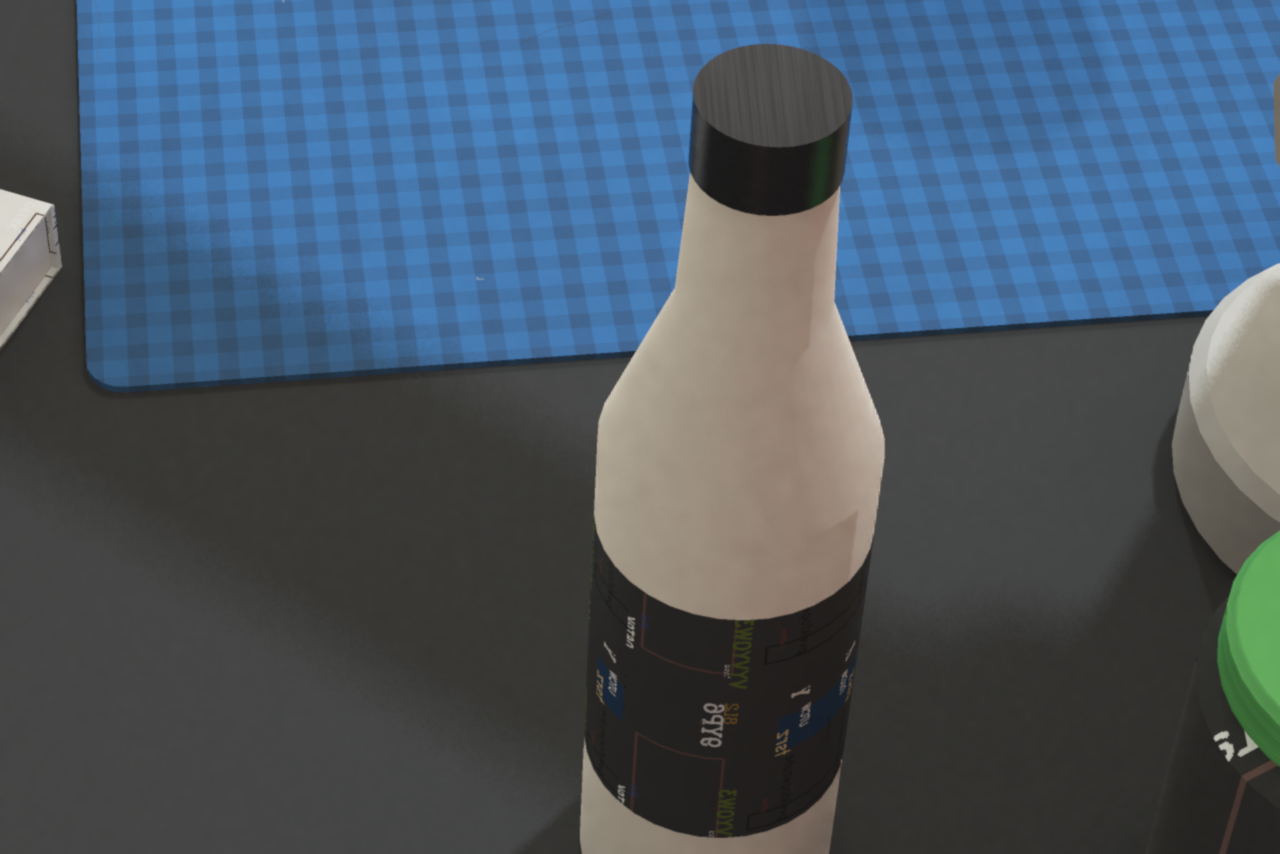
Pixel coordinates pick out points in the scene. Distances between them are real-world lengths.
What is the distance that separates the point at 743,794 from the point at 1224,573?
7.32 inches

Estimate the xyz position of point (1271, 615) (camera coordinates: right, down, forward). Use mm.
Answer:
(133, 40, 658)

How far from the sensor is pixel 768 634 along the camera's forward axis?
65.3cm

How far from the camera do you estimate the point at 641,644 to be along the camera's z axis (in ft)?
2.181

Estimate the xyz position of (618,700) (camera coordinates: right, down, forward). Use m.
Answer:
(-0.005, 0.060, 0.685)

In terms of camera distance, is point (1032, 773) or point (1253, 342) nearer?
point (1032, 773)

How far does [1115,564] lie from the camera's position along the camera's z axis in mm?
818

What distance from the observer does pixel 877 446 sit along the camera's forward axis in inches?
25.45

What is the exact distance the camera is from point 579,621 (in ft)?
2.616

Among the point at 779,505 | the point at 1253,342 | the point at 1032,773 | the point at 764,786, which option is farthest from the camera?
the point at 1253,342

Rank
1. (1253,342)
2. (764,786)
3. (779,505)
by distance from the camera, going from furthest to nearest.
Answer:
(1253,342) → (764,786) → (779,505)

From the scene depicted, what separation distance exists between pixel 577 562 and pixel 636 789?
12.2 centimetres

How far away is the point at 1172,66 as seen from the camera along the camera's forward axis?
3.146 ft

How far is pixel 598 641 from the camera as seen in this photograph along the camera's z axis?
68.3 centimetres

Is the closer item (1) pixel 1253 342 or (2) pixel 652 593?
(2) pixel 652 593

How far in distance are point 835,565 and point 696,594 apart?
3.0 centimetres

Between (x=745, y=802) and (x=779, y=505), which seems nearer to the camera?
(x=779, y=505)

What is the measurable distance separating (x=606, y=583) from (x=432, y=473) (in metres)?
0.173

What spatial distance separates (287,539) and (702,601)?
0.197 metres

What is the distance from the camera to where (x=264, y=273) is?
0.879 m

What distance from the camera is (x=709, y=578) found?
64.0cm

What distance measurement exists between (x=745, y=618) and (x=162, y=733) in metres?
0.186

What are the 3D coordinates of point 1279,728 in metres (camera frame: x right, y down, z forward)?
(0.131, 0.062, 0.641)
